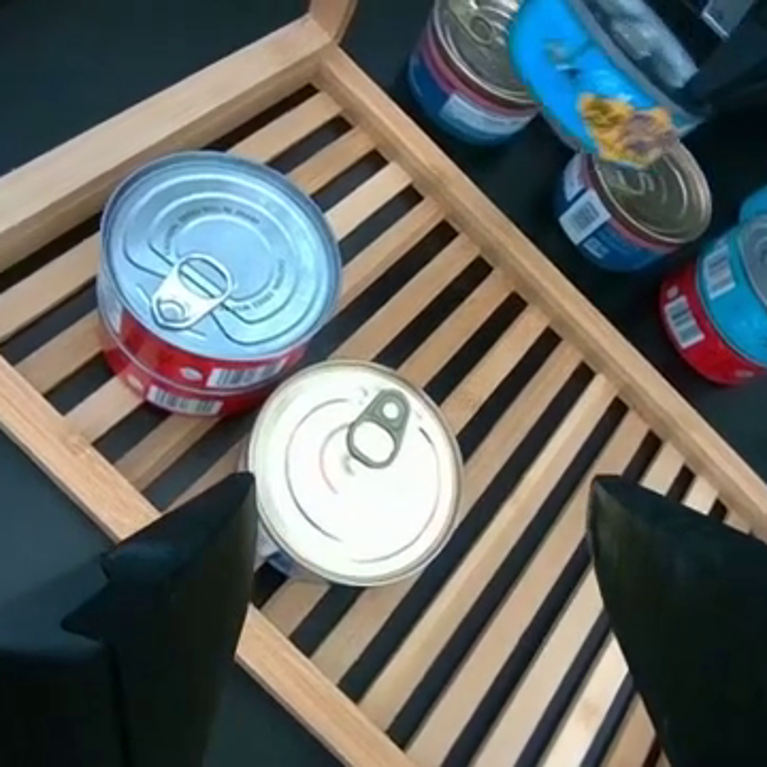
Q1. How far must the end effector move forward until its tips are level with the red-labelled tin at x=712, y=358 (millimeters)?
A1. 287 mm forward.

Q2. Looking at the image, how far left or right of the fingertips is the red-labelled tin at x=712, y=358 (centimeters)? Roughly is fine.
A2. 19 cm right to line up with the red-labelled tin at x=712, y=358.

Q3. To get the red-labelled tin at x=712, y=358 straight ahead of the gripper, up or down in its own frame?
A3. In the tool frame, the vertical direction toward the red-labelled tin at x=712, y=358 is down.

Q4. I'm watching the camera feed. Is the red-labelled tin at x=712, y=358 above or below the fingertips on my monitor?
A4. In the image, the red-labelled tin at x=712, y=358 is above the fingertips.

